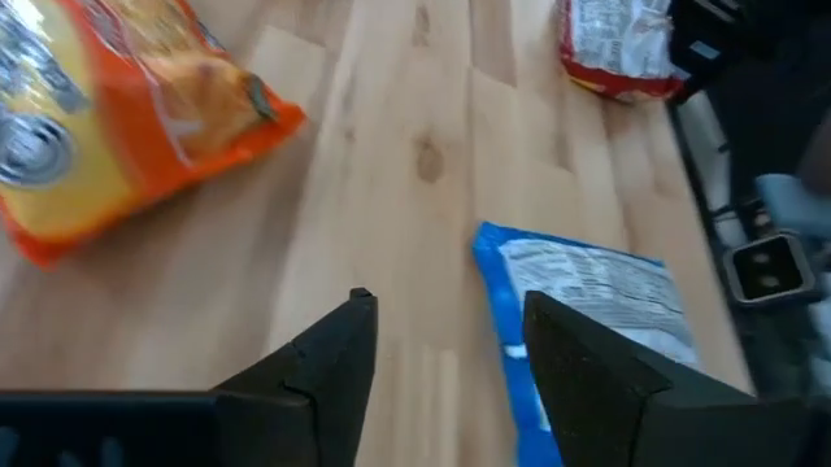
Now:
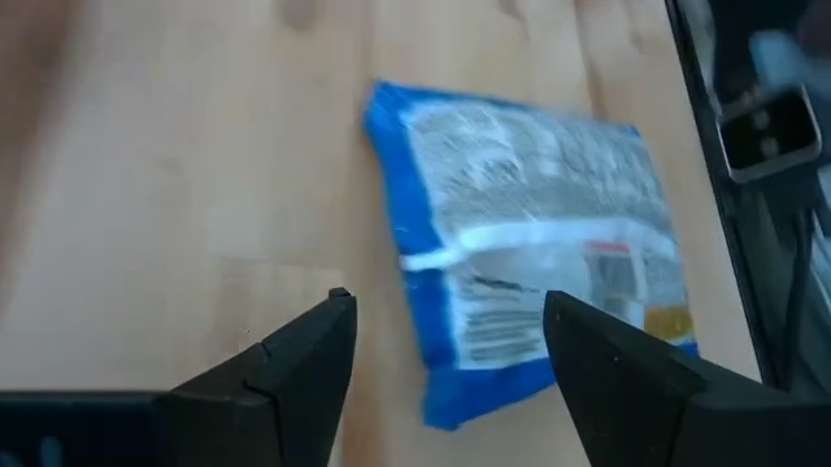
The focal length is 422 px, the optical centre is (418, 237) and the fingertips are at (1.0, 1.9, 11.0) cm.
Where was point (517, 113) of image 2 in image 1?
[574, 248]
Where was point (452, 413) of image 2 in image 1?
[539, 462]
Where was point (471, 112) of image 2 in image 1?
[544, 245]
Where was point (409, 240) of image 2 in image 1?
[508, 334]
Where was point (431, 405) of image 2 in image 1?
[523, 457]
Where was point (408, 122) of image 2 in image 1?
[503, 251]
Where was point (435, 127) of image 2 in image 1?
[521, 256]
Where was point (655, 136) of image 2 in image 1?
[676, 268]
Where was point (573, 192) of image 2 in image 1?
[619, 309]
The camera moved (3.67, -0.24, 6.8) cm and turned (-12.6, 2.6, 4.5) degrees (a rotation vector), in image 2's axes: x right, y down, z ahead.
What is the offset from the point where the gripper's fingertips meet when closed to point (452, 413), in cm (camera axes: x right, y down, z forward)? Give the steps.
In image 1: (539, 462)
Lens distortion: small
With the camera's turn undone = (539, 462) rotated by (12.6, -2.6, -4.5) degrees = (522, 344)
Disparity in x = 522 - 452 = 70 px
Pixels from centre = 522 - 418 = 104 px
Depth = (focal length * move right - pixels from centre * move ahead) / disparity = (422 * 3.67 - 104 * 6.8) / 70 = (1548.74 - 707.2) / 70 = 841.54 / 70 = 12.0 cm
Right of the camera = (x - centre x) * depth / focal length = (452 - 418) * 12.0 / 422 = 1.0 cm
Down from the camera = (y - centre y) * depth / focal length = (413 - 237) * 12.0 / 422 = 5.0 cm
From the fingertips = (right, down, depth) - fingertips = (1.0, 5.0, 12.0) - (1.0, 1.9, 11.0) = (0.0, 3.1, 1.0) cm
Between the fingers? no
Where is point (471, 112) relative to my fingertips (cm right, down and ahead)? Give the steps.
In image 1: (544, 245)
Lens distortion: small
With the camera's turn undone = (544, 245) rotated by (12.6, -2.6, -4.5) degrees = (523, 142)
Disparity in x = 523 - 471 = 52 px
Pixels from centre = 523 - 418 = 105 px
Depth = (focal length * move right - pixels from centre * move ahead) / disparity = (422 * 3.67 - 105 * 6.8) / 52 = (1548.74 - 714) / 52 = 834.74 / 52 = 16.1 cm
Right of the camera = (x - centre x) * depth / focal length = (471 - 418) * 16.1 / 422 = 2.0 cm
Down from the camera = (y - centre y) * depth / focal length = (112 - 237) * 16.1 / 422 = -4.8 cm
From the fingertips = (right, down, depth) - fingertips = (2.0, -4.8, 16.1) - (1.0, 1.9, 11.0) = (1.0, -6.7, 5.1) cm
Between the fingers? no
